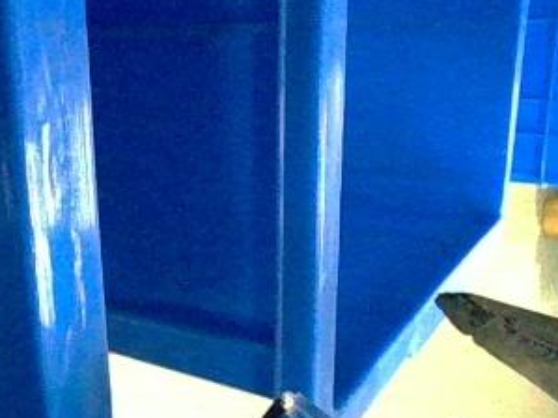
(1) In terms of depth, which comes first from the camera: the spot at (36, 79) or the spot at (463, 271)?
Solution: spot at (36, 79)
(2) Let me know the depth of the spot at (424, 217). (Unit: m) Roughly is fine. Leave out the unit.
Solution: 0.54
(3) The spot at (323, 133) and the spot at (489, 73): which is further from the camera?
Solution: spot at (489, 73)
